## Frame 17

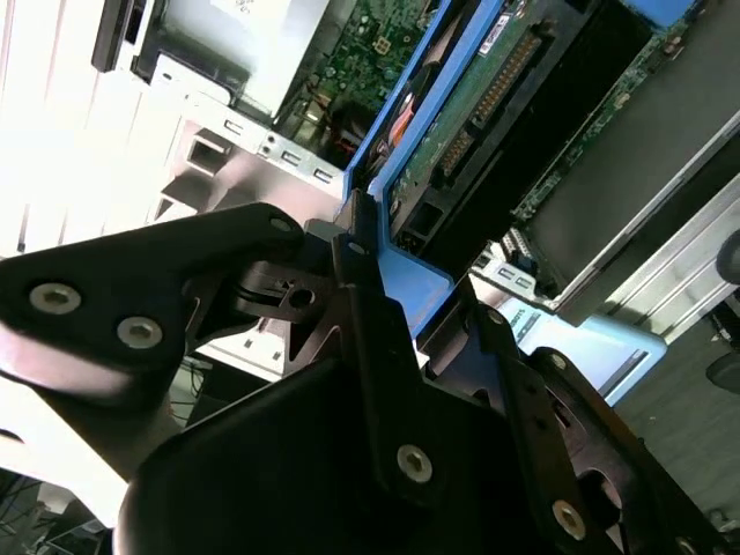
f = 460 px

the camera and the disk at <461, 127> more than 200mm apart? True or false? False
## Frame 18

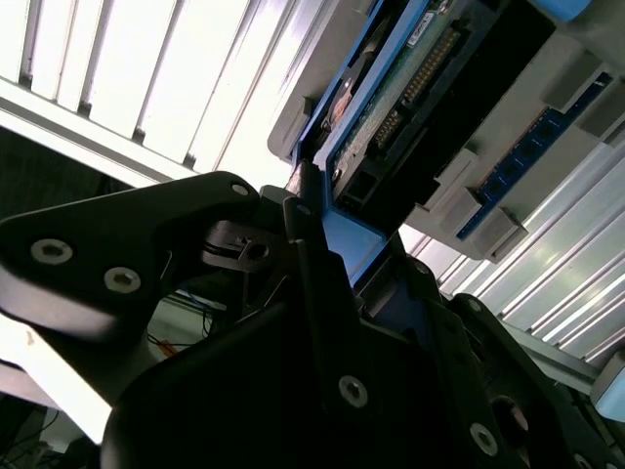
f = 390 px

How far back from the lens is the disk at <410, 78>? About 112mm
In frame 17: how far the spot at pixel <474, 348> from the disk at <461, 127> About 59mm
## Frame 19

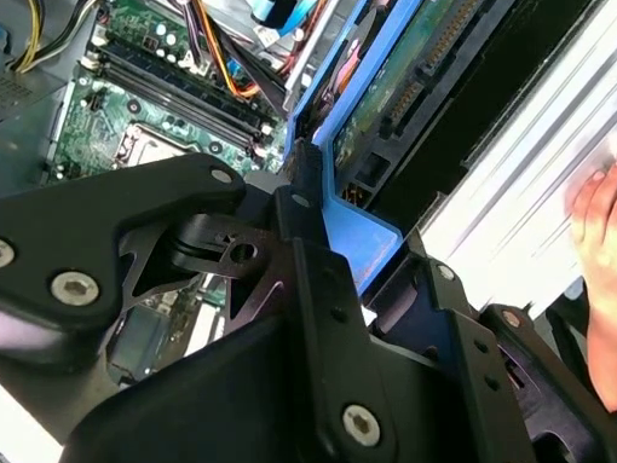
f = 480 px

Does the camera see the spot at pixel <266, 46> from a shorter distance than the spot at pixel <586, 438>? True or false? False
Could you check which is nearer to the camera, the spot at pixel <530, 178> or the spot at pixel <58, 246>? The spot at pixel <58, 246>
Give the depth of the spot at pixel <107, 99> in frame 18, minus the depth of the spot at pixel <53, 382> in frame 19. 203mm
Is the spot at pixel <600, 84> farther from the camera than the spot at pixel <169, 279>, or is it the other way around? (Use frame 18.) The spot at pixel <600, 84>
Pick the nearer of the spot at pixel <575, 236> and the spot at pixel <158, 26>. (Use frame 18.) The spot at pixel <158, 26>
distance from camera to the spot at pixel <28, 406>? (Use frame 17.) About 64mm
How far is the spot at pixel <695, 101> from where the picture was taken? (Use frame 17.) About 315mm
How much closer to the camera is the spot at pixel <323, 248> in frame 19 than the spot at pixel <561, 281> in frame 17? 245mm
